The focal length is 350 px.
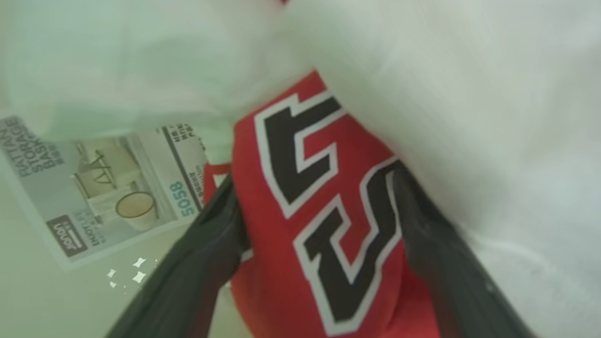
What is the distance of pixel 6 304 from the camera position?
15.3 cm

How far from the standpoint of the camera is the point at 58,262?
0.158 meters

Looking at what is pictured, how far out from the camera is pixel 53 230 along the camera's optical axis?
15.4 centimetres

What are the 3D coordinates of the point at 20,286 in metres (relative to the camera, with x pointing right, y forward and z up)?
(-0.122, 0.154, -0.052)

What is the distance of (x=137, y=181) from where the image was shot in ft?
0.521

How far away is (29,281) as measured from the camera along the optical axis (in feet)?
0.508

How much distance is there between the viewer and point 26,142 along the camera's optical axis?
0.140 meters

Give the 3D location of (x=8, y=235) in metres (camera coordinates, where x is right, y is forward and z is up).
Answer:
(-0.122, 0.147, -0.028)

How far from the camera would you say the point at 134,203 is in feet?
0.532

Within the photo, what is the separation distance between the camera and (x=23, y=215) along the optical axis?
0.147 m

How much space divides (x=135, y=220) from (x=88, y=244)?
0.074 ft

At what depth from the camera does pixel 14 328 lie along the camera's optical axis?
15.4 centimetres

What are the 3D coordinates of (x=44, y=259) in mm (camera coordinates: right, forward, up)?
(-112, 156, -40)
